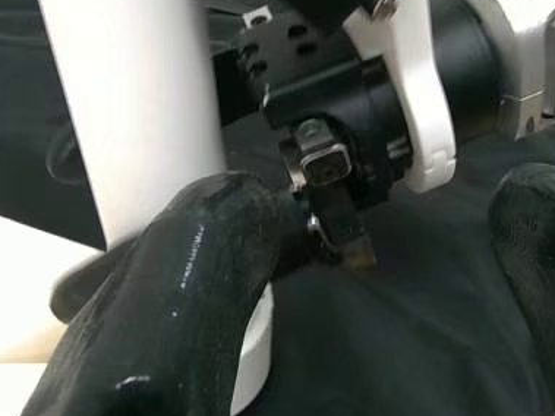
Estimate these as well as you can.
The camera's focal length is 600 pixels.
[request] What's the distance from my viewpoint to point (95, 72)? Answer in centimetres.
[reply] About 16 cm from the camera.
[request] Does point (229, 191) fall at a range of less than 4 cm from the camera?
[reply] nope
[request] So is point (440, 49) further from the camera than 40 cm, would you say?
[reply] nope
[request] Camera-to-point (131, 31) range? Answer in centimetres.
[reply] It's about 15 cm away.
[request] In this picture, how far from the camera is point (170, 277)? Answer in centimetres.
[reply] Its depth is about 7 cm.
[request] point (10, 238) or point (191, 415) nearer to camera
[reply] Closer: point (191, 415)
[request] Point (131, 31) from point (191, 415), distance? Answer in centimetres.
[reply] That's roughly 11 cm.
[request] need distance point (170, 277) to point (229, 191)
Answer in centimetres.
[reply] About 2 cm, straight-line.
